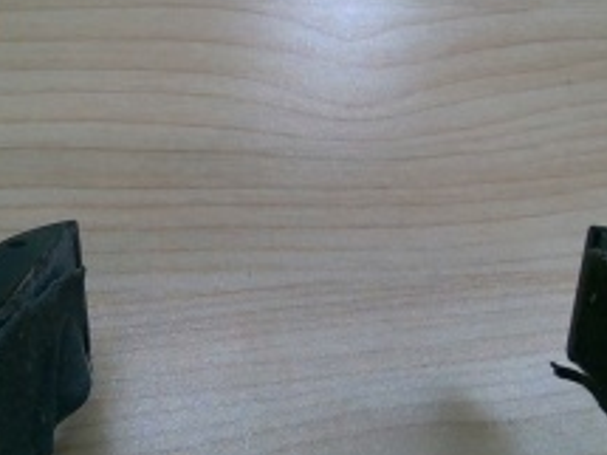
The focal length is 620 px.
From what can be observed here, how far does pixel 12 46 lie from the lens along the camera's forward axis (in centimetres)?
14.4

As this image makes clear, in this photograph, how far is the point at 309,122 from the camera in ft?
0.475

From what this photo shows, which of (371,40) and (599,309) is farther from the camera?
(371,40)

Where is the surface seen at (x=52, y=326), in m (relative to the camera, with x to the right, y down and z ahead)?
(-0.033, 0.013, 0.077)

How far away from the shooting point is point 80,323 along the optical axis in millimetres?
89

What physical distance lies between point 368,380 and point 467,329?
0.92 inches

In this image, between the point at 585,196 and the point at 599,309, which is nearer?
the point at 599,309

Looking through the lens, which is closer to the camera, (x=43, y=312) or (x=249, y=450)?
(x=43, y=312)

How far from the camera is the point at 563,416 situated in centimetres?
11.3

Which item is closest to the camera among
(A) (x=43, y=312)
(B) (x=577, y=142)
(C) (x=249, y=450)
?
(A) (x=43, y=312)

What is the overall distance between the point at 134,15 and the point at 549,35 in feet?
0.377

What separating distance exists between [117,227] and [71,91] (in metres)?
0.040

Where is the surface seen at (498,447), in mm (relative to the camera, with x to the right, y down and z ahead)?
(34, 39, 108)

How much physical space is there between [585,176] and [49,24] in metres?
0.136

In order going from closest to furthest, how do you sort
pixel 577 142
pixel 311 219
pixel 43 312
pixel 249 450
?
pixel 43 312, pixel 249 450, pixel 311 219, pixel 577 142

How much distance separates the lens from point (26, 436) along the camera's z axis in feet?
0.232

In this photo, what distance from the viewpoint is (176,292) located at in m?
0.115

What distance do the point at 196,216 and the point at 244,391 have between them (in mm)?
38

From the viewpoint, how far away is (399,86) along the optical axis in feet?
0.514

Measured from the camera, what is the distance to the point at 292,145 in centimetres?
14.0

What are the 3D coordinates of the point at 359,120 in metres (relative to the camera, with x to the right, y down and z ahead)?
(0.013, -0.025, 0.148)

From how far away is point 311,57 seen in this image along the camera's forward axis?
0.519 feet

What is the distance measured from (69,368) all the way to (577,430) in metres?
0.089
